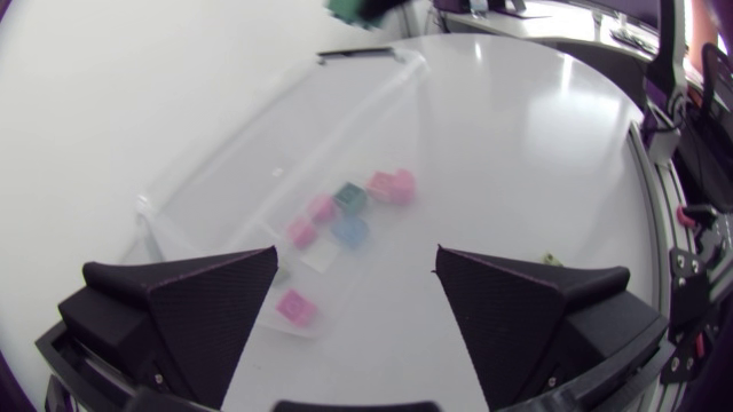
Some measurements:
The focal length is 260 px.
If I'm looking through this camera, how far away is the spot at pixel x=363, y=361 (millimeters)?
209 mm
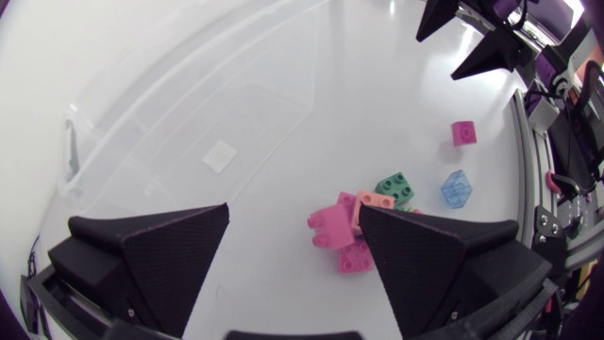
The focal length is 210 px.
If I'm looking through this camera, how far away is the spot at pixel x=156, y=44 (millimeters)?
478 mm
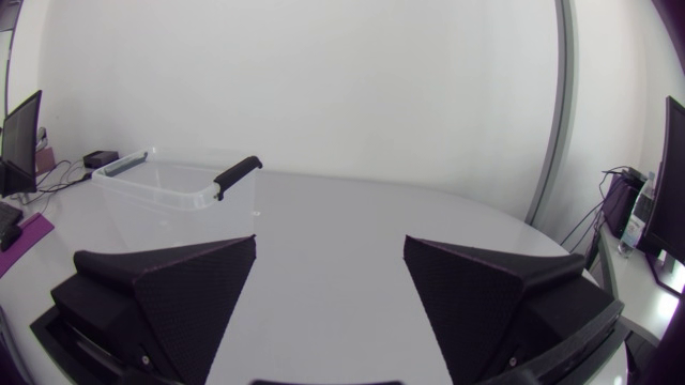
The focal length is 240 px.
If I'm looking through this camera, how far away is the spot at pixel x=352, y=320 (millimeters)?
295 mm
